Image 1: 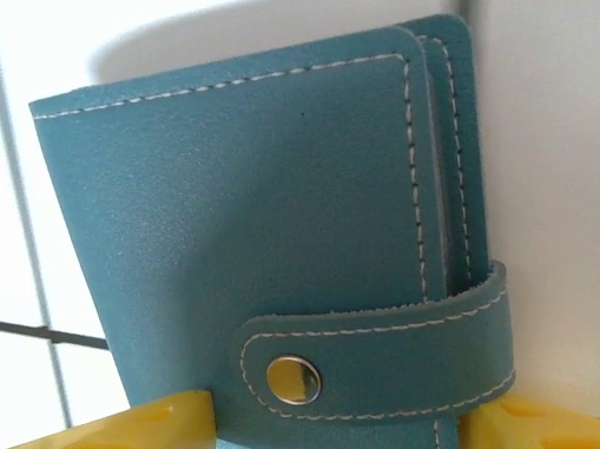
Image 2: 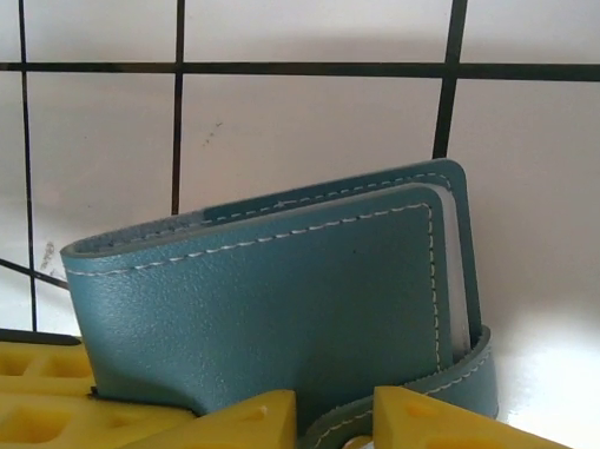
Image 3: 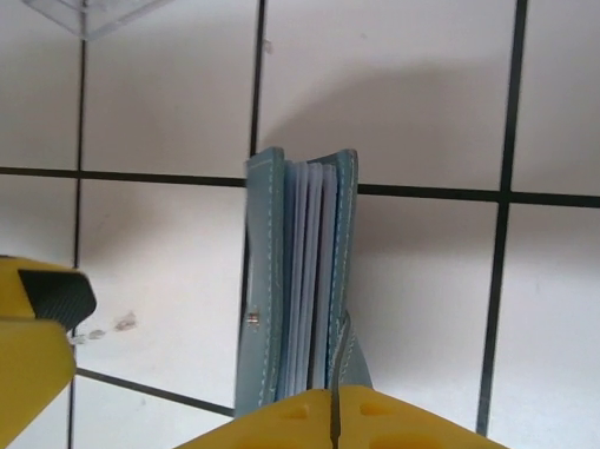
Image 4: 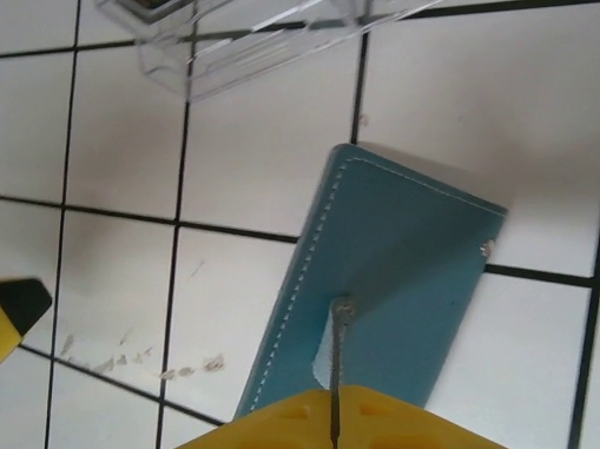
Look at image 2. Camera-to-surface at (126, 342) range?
About 8.3 centimetres.
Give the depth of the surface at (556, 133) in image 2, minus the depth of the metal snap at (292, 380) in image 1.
3.8 centimetres.
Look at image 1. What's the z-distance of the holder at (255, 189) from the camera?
About 7.2 centimetres.
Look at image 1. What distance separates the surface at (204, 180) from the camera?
About 7.5 centimetres.
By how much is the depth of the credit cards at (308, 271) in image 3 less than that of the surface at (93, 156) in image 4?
17.1 centimetres.
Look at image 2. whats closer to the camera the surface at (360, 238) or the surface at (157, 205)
The surface at (360, 238).
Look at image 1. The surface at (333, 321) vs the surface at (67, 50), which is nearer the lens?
The surface at (333, 321).
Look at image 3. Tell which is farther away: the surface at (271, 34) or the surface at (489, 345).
The surface at (271, 34).
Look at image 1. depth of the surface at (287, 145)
About 6.8 centimetres.
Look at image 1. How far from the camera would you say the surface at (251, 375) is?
About 7.6 centimetres.
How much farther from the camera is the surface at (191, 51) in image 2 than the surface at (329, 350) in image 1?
10.0 centimetres.
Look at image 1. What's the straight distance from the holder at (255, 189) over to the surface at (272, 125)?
About 1.0 centimetres.
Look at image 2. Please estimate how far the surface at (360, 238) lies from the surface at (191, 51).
About 11.8 centimetres.
